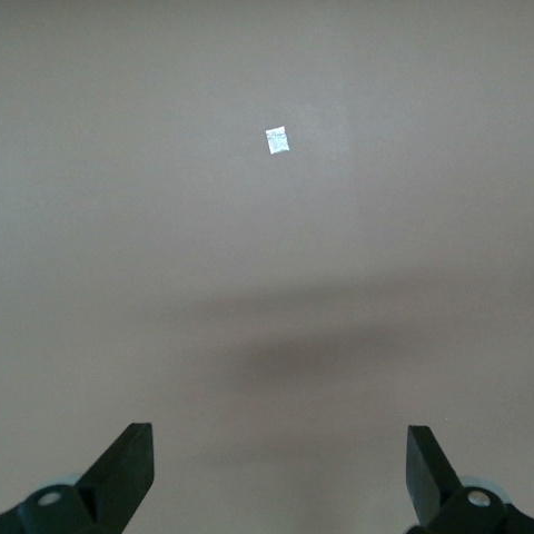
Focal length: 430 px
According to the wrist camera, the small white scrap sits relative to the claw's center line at 19.7 cm up.
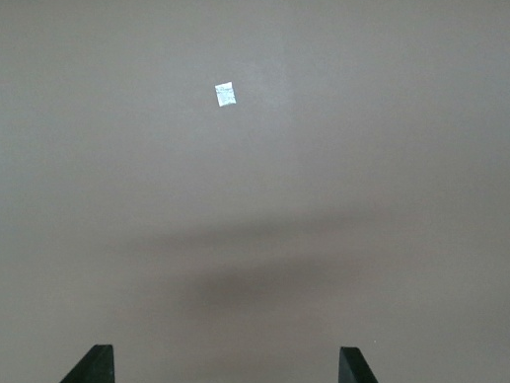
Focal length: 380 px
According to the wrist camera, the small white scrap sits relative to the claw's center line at 19.3 cm up.
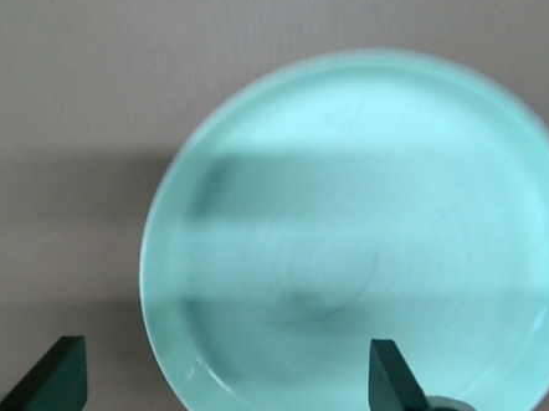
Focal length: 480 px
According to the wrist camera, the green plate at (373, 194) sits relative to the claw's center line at 4.7 cm up.
